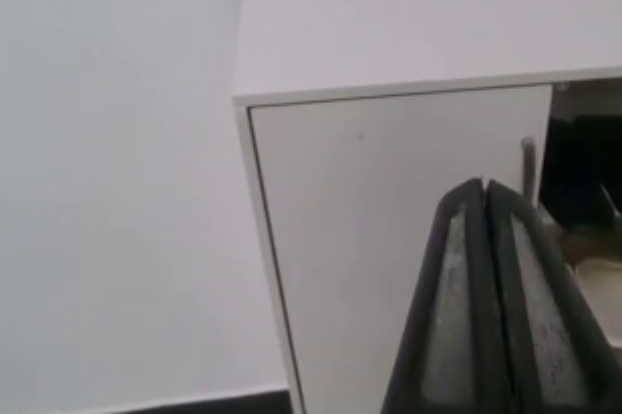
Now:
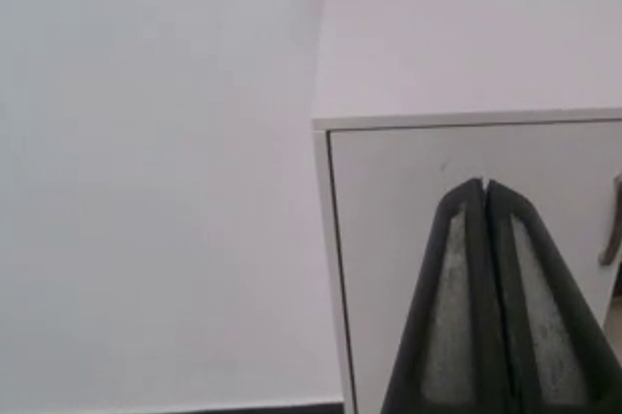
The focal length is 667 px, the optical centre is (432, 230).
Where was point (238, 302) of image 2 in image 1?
[180, 294]
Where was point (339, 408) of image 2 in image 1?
[284, 396]
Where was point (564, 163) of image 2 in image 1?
[475, 129]
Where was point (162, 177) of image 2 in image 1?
[95, 173]
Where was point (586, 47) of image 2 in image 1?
[492, 23]
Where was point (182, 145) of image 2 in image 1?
[113, 140]
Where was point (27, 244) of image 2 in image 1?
out of view
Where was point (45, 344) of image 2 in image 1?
out of view
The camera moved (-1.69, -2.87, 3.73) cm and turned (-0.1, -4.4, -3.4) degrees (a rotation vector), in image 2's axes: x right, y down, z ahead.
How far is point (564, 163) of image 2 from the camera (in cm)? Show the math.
Same point in image 1: (475, 129)
Lens distortion: small
Without the rotation = (475, 129) rotated by (0.1, 4.4, 3.4) degrees = (533, 131)
Disparity in y = 131 - 163 = -32 px
Pixels from centre = 131 - 230 = -99 px
Depth = (focal length * move down - pixels from centre * move ahead) / disparity = (667 * (-2.87) - (-99) * 3.73) / (-32) = (-1914.29 - (-369.27)) / (-32) = -1545.02 / (-32) = 48.3 cm
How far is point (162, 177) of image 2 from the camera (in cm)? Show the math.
Same point in image 1: (95, 173)
Lens distortion: small
Without the rotation = (95, 173) rotated by (0.1, 4.4, 3.4) degrees = (161, 156)
Disparity in y = 156 - 177 = -21 px
Pixels from centre = 156 - 230 = -74 px
Depth = (focal length * move down - pixels from centre * move ahead) / disparity = (667 * (-2.87) - (-74) * 3.73) / (-21) = (-1914.29 - (-276.02)) / (-21) = -1638.27 / (-21) = 78.0 cm
